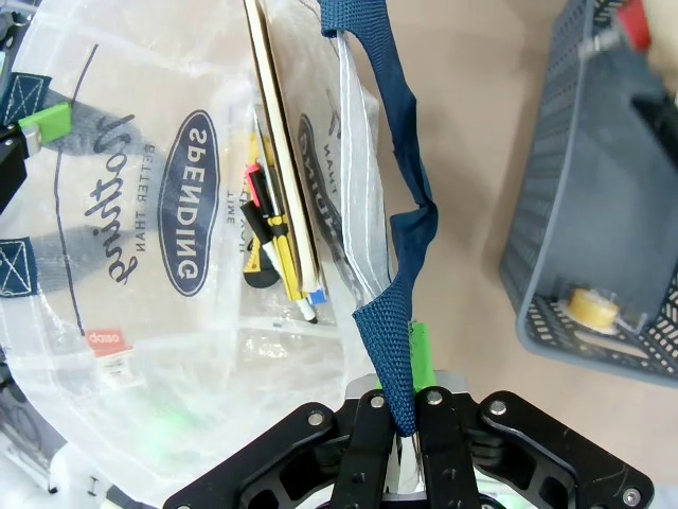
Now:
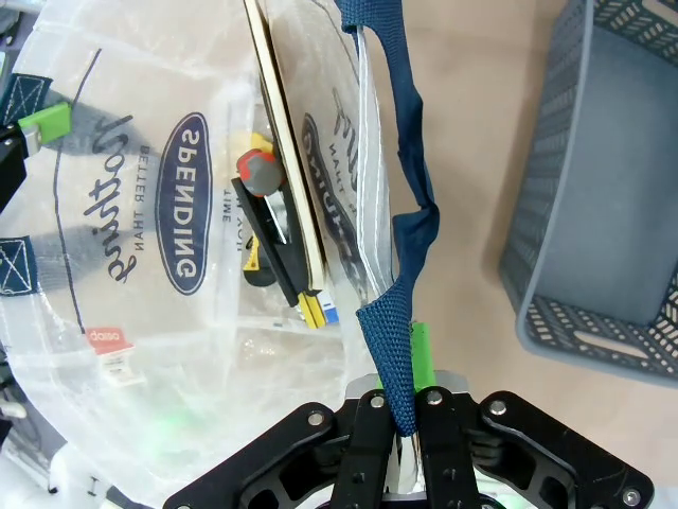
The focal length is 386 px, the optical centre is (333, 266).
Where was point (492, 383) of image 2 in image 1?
[492, 383]
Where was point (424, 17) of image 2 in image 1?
[425, 17]
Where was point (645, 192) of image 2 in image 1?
[645, 192]
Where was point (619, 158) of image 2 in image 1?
[619, 158]
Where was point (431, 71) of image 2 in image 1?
[432, 71]
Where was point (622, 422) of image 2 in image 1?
[622, 422]
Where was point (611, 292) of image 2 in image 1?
[611, 292]
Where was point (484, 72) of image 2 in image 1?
[485, 72]
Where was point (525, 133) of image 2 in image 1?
[526, 133]
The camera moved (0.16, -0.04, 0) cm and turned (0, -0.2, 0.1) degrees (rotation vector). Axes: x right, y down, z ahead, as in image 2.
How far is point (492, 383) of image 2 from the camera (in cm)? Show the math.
Same point in image 1: (492, 383)
Lens distortion: too large to triangulate
Depth ≈ 35.2 cm
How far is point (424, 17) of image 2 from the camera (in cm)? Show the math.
Same point in image 1: (425, 17)
Lens distortion: too large to triangulate
Depth ≈ 31.7 cm
